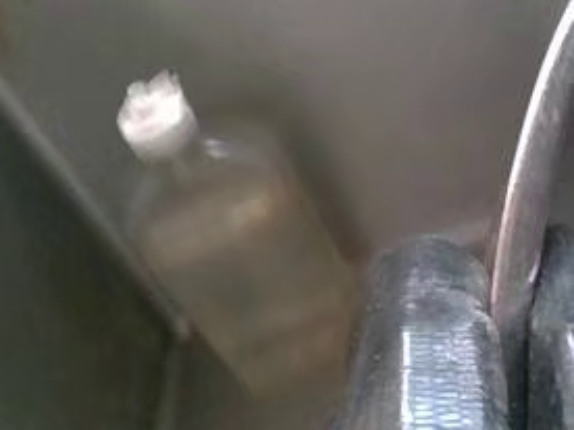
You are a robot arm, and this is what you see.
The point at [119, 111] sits 15.4 in from the camera.
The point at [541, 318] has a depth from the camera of 3.0 in.
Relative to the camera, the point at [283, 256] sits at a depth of 14.5 in.
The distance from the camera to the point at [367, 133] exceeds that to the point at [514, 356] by 12.4 in.
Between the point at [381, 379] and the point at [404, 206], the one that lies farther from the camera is the point at [404, 206].
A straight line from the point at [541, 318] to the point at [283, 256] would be 11.6 in long.
